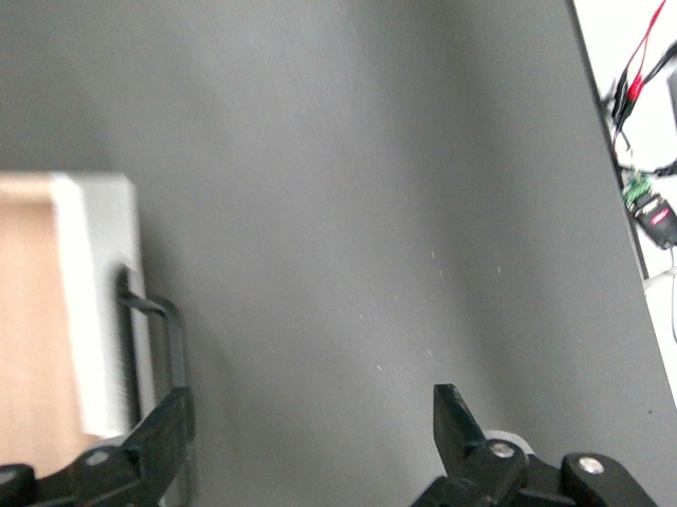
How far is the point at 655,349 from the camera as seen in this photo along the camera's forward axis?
1.597 ft

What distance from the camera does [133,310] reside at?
0.898ft

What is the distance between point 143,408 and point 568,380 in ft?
1.484

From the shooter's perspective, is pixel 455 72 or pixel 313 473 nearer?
pixel 455 72

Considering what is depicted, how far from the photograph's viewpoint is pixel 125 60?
1.169 ft

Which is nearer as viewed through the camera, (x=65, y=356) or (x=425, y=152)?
(x=65, y=356)

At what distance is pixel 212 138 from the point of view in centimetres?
37.8

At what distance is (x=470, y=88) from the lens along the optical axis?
39.9cm

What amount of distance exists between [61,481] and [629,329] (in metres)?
0.555

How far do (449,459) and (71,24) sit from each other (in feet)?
1.414

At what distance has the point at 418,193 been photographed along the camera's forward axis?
412 mm

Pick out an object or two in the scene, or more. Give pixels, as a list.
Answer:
- handle [177,354]

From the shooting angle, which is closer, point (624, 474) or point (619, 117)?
point (624, 474)

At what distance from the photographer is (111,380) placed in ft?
0.801

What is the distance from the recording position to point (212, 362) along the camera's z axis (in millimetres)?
420

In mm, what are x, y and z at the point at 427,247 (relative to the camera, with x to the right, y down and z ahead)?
(89, -11, 425)

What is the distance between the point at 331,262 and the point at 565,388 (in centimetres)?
32.0

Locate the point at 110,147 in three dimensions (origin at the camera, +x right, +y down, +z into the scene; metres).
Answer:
(-0.210, -0.101, 0.369)
